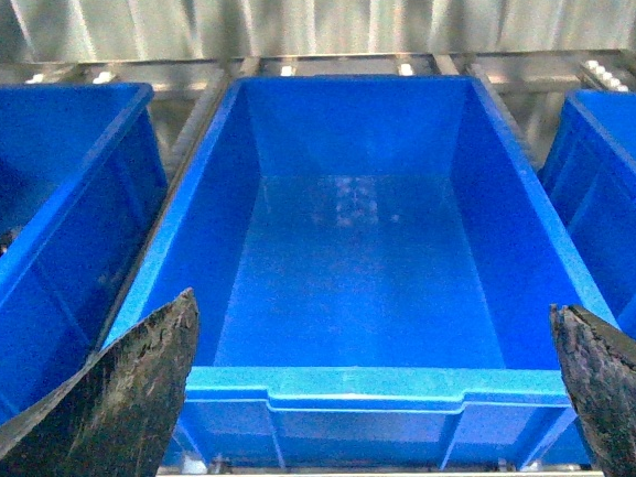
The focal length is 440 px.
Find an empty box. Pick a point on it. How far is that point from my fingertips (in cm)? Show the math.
Where the fingertips would meet: at (373, 316), depth: about 10.0 cm
Empty box: at (367, 246), depth: about 63.7 cm
Ahead = object depth - fingertip depth = 63.7 - 10.0 = 53.7 cm
Right of the fingertips: about 3.4 cm
Down from the fingertips: about 1.9 cm
Distance = sqrt(ahead^2 + right^2 + down^2) = sqrt(53.7^2 + 3.4^2 + 1.9^2) = 53.8 cm
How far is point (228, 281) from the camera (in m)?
0.558
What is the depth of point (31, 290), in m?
0.383
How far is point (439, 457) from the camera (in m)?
0.360
